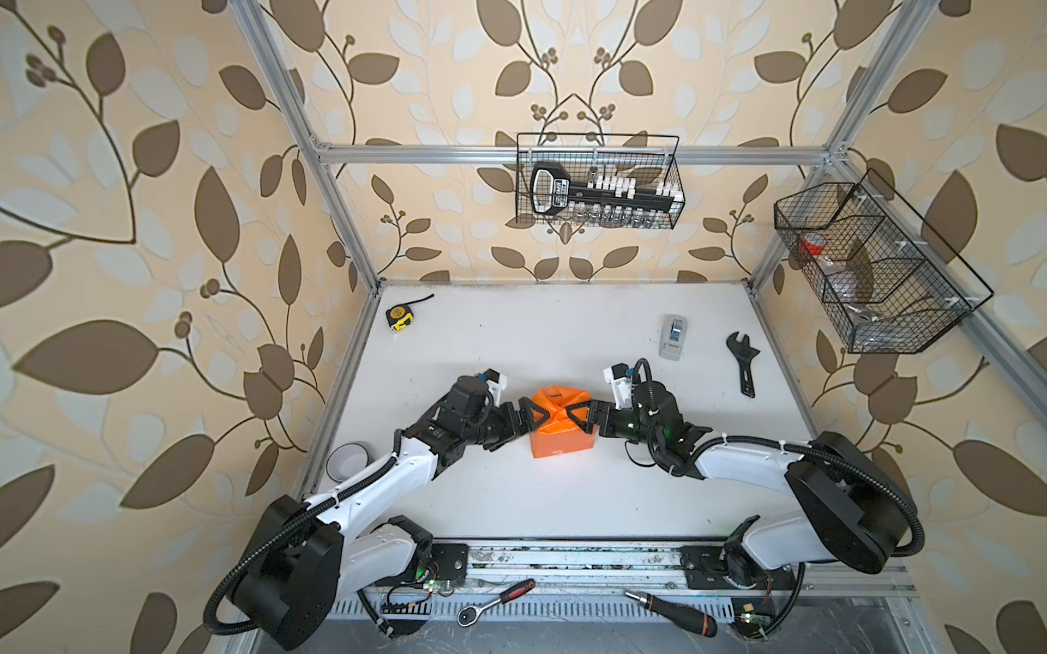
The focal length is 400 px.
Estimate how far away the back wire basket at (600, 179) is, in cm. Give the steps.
Endpoints: (599, 225), (602, 133)
Physical span ≈ 21.7 cm
Span in pixels = √((602 − 599)² + (225 − 133)²) = 92 px
Distance = focal length × physical span ÷ span in pixels = 400 × 21.7 ÷ 92 = 94.3 cm
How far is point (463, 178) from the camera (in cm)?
99.3
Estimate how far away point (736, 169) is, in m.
0.967
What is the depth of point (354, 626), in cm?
70.2
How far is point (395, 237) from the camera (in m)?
1.140
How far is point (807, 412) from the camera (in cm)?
100.7
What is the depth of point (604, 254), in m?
1.183
